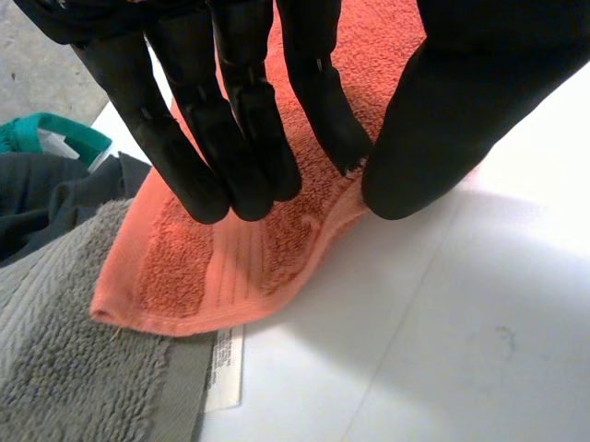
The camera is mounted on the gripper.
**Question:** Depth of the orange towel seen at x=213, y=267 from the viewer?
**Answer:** 0.154 meters.

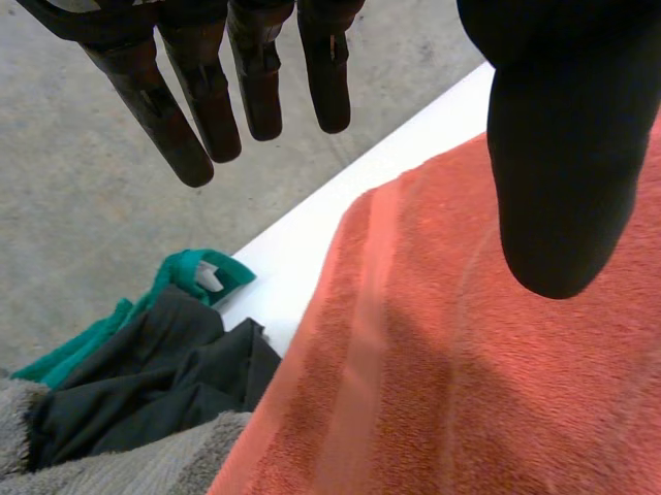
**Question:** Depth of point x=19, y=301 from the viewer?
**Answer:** 0.508 meters.

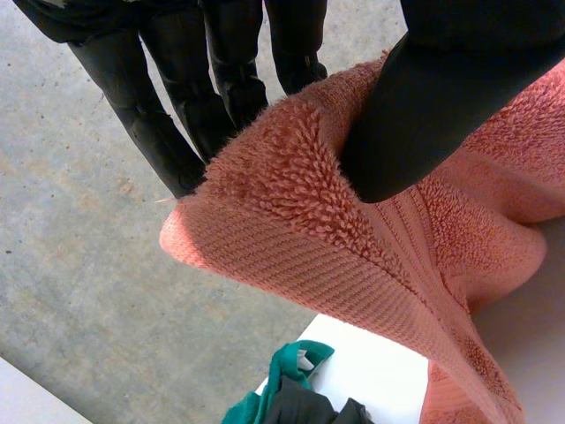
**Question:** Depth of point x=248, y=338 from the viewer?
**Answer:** 0.630 meters.

